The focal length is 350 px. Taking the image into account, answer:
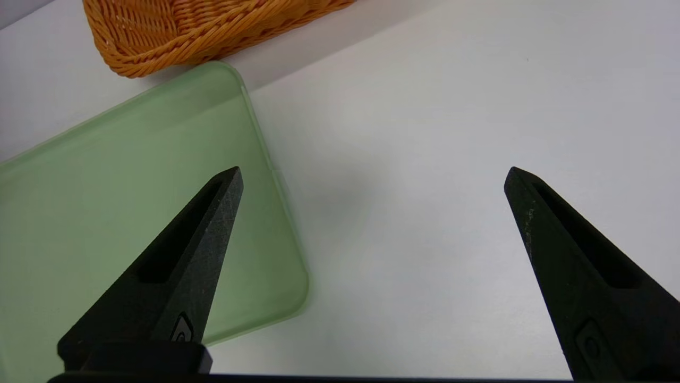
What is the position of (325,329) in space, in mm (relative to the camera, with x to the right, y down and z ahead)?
(-16, 127, 322)

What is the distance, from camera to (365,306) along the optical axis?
0.317 meters

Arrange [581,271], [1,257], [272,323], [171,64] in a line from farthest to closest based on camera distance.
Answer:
[1,257], [272,323], [171,64], [581,271]

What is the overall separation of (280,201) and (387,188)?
10.5cm

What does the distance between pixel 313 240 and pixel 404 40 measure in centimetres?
21.1

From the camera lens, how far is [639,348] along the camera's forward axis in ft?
0.197

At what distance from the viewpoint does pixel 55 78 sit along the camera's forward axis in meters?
0.402

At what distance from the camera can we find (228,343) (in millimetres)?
339

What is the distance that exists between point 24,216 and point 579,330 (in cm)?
52.6

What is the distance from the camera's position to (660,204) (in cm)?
27.9

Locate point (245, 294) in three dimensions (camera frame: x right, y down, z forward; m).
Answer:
(-0.096, 0.099, 0.338)

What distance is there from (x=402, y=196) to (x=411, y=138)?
0.055 meters

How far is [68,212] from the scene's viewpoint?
38.2 centimetres

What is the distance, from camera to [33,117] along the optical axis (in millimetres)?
403

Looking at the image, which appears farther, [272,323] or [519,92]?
[272,323]

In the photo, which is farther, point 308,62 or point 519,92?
point 308,62

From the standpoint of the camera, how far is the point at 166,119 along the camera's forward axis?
0.367 m

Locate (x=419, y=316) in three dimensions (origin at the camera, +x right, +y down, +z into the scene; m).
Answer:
(0.069, 0.109, 0.307)

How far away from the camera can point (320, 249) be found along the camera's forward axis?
32.9 cm

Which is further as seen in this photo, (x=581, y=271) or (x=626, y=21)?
(x=626, y=21)

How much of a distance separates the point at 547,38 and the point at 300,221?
0.917 feet

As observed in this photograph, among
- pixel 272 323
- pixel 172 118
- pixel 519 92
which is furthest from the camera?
pixel 172 118

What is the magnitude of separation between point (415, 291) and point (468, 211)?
0.281ft
